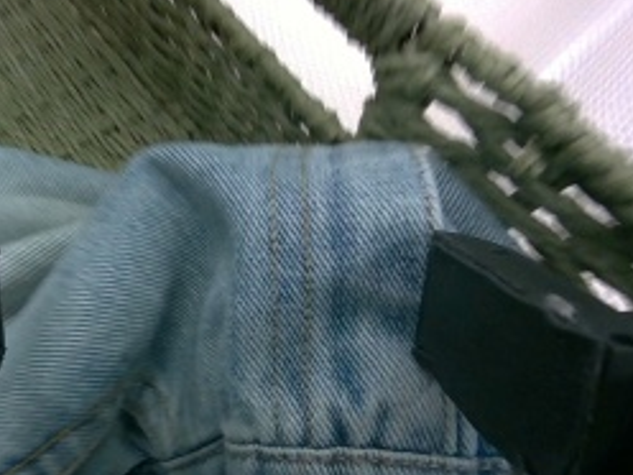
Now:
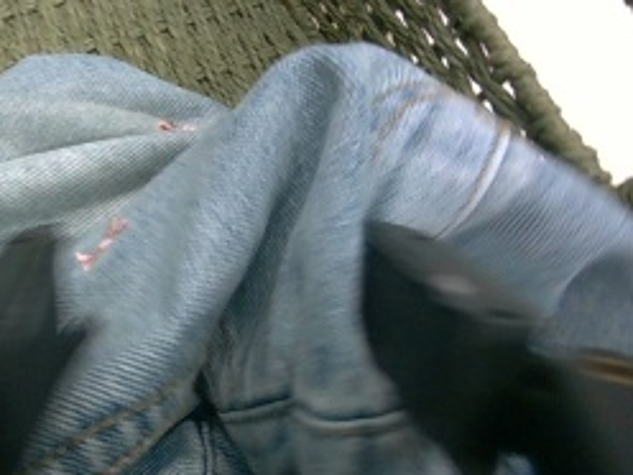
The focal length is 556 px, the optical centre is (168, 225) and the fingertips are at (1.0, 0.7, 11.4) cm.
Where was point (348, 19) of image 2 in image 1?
[139, 32]
